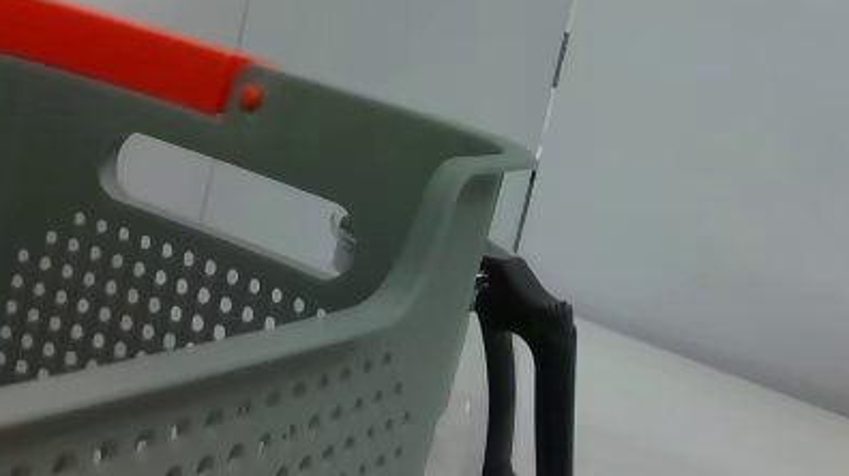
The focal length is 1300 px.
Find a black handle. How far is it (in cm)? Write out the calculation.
Pixel: (515, 303)
Endpoints: (490, 388), (574, 385)
Apparent size = sqrt((574 - 490)^2 + (388 - 385)^2) = 84 px
Real size ≈ 3.8 cm
Distance = focal length * real size / apparent size = 1300 * 3.8 / 84 = 58.8 cm
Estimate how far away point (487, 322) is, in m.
0.567
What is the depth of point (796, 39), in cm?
90.1
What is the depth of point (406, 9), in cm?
78.6
